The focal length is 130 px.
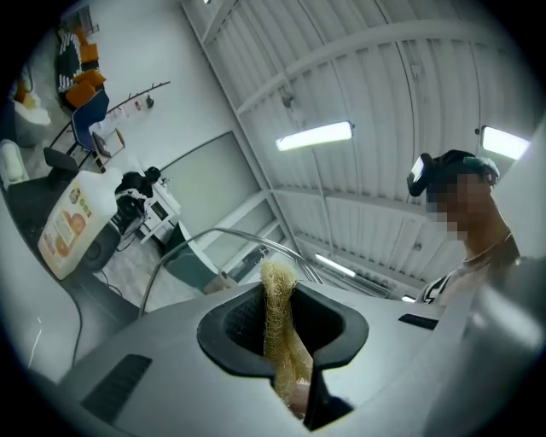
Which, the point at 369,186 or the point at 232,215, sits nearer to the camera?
the point at 369,186

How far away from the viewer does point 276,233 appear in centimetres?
412.8

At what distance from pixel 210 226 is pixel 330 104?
3.147m

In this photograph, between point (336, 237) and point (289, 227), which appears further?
point (289, 227)

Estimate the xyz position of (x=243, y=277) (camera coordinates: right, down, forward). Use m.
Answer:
(-1.056, 1.875, 3.719)

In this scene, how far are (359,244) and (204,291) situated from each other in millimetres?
3398

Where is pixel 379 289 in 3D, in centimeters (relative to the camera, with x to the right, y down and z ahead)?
(268.0, 192.2, 263.9)

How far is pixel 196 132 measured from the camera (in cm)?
202.7

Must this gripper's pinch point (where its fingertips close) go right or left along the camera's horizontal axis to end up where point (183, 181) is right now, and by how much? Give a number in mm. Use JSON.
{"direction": "left", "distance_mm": 1862}

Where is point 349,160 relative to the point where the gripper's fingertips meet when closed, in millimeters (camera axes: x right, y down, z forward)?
(1015, -861, 1521)

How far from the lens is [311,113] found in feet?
4.927

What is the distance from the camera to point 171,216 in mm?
1683

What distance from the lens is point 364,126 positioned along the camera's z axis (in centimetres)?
117.9

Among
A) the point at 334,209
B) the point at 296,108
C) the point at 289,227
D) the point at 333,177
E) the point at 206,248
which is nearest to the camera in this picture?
the point at 296,108

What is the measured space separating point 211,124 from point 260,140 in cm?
110.9

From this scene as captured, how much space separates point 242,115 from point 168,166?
1.803 meters

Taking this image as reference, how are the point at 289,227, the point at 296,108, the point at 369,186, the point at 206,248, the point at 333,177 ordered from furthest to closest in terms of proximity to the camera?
1. the point at 289,227
2. the point at 206,248
3. the point at 333,177
4. the point at 369,186
5. the point at 296,108

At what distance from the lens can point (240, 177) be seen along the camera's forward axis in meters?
2.970

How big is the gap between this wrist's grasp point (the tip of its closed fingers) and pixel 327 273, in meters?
4.586

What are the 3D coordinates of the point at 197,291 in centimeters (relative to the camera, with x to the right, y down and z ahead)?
(-151.4, 140.3, 202.0)

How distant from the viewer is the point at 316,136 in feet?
4.553

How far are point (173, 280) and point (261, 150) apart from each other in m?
3.096

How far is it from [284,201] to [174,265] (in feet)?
9.591

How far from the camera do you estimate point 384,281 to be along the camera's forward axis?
2.522 metres

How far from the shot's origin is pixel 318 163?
6.700 ft

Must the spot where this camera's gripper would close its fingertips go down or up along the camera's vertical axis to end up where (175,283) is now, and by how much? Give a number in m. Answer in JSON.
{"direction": "down", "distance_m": 1.013}

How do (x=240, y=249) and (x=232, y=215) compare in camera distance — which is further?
(x=240, y=249)
